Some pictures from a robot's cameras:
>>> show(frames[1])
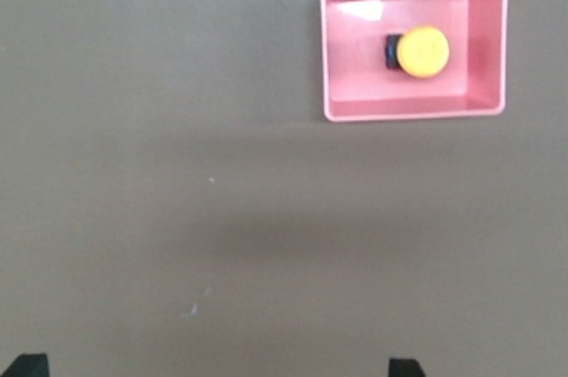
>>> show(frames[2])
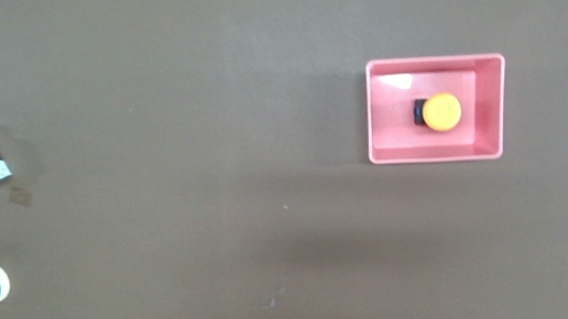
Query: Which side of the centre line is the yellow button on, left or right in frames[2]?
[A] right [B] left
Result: [A]
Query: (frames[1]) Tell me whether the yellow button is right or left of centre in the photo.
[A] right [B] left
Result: [A]
